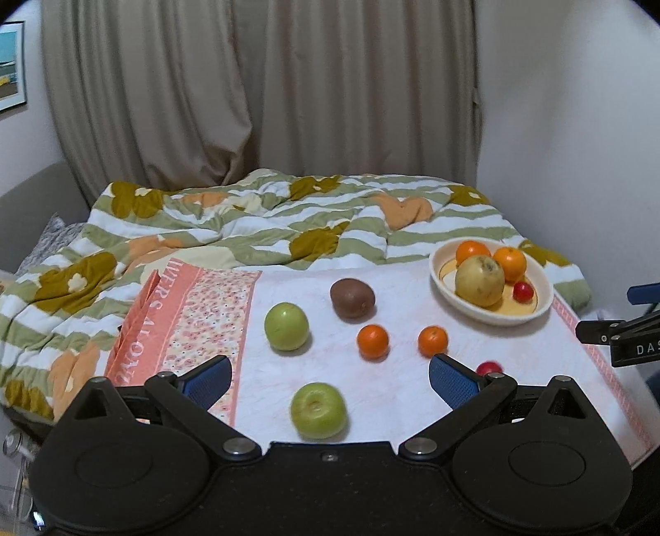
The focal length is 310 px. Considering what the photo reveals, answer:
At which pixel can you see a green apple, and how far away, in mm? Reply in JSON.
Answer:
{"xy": [317, 410], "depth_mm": 250}

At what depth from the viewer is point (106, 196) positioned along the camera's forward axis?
0.934 meters

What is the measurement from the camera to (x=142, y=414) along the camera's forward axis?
86 mm

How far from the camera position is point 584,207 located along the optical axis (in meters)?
0.709

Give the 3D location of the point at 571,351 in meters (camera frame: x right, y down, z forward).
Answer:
(0.325, 0.085, 0.315)

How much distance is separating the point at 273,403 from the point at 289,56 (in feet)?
4.636

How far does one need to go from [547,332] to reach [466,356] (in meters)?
0.142

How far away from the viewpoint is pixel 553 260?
0.612m

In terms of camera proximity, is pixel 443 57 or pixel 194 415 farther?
pixel 443 57

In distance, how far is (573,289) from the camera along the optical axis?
56.3cm

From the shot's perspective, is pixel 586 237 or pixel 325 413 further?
pixel 586 237

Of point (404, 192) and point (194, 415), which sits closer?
point (194, 415)

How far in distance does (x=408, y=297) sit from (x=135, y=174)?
149.3cm

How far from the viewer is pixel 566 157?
737 millimetres

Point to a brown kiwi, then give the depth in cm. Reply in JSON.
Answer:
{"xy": [352, 298], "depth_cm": 37.8}

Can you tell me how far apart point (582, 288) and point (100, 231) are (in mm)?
1518

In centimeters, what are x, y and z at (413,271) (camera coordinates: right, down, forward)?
(12.9, -2.5, 46.8)

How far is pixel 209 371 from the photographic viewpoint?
0.120 meters

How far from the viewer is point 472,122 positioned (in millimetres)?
1217
